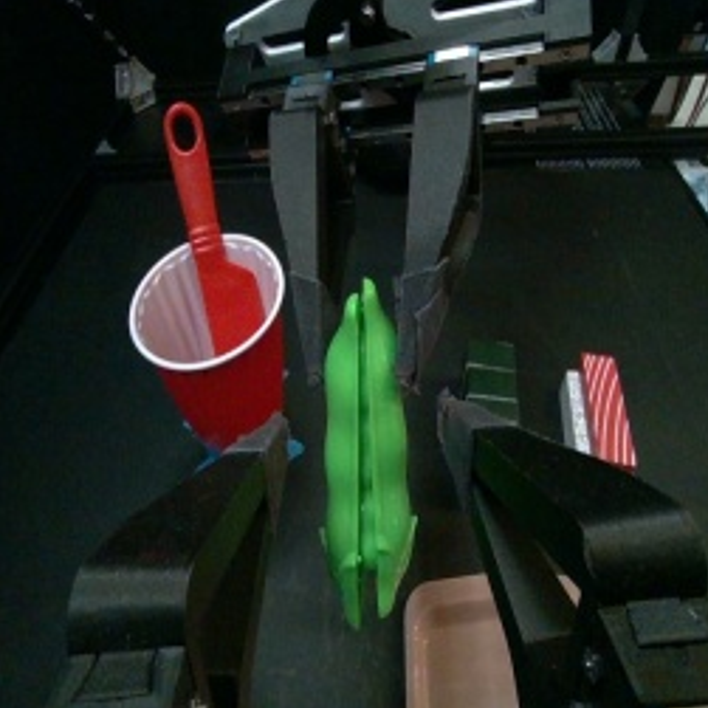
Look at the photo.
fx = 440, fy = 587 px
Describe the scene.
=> Dark gripper fingers reach in from the top and bottom of the view around a bright green toy pea pod over a black surface. To the left is a red cup with a red utensil standing in it. To the right are a dark green item, a red-and-white striped item and part of a tan tray.
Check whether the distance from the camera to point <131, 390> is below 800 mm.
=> Yep.
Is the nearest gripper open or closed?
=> It's open.
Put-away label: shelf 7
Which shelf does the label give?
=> Shelf 7
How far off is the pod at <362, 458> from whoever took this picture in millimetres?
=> Approx. 139 mm.
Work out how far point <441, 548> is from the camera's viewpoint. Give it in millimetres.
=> Approx. 314 mm.
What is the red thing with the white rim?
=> It is a plastic cup.
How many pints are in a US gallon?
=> 8 pints
